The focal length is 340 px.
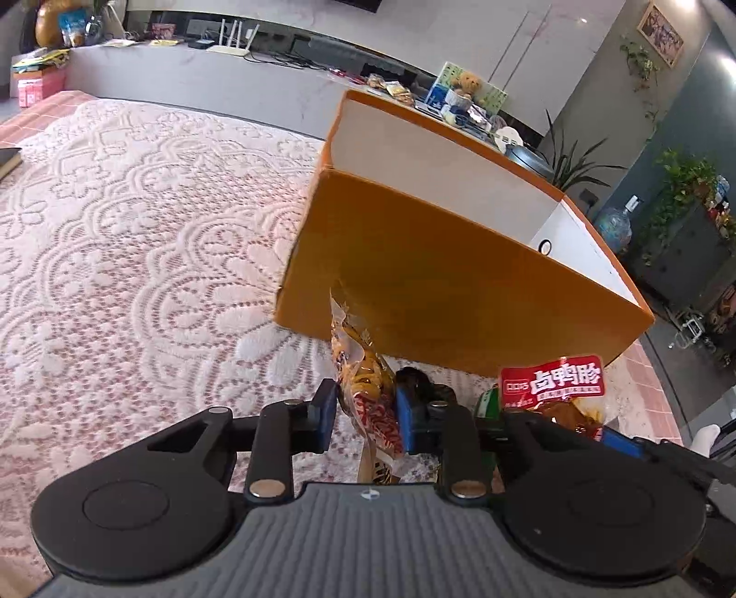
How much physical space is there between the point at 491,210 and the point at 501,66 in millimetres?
1664

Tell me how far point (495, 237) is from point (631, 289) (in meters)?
0.205

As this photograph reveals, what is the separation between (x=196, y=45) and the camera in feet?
3.696

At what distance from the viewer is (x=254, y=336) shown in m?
0.211

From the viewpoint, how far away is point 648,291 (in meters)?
2.333

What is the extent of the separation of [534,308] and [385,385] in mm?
127

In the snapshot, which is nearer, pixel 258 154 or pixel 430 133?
pixel 430 133

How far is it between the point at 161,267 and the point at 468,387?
0.248 meters

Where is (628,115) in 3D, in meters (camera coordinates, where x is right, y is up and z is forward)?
(1.694, 1.262, 1.492)

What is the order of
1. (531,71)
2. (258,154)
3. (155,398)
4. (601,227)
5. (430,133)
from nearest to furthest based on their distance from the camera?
1. (155,398)
2. (430,133)
3. (258,154)
4. (531,71)
5. (601,227)

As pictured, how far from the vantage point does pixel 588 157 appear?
176.9cm

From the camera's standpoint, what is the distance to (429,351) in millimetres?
240

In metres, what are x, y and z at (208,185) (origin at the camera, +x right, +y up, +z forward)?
(-0.158, 0.120, 0.295)

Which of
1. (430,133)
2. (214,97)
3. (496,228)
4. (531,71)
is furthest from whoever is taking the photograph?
(531,71)

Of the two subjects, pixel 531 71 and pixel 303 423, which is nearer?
pixel 303 423

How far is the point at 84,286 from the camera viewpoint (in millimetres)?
175

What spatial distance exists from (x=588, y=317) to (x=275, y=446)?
0.230 m

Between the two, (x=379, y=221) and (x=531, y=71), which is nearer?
(x=379, y=221)

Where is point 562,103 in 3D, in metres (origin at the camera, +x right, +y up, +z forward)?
(1.142, 1.212, 1.527)

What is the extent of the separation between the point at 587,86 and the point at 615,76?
0.245 metres

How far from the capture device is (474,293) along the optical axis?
0.646 feet

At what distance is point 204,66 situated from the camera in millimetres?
1171

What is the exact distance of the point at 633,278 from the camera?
7.161 feet
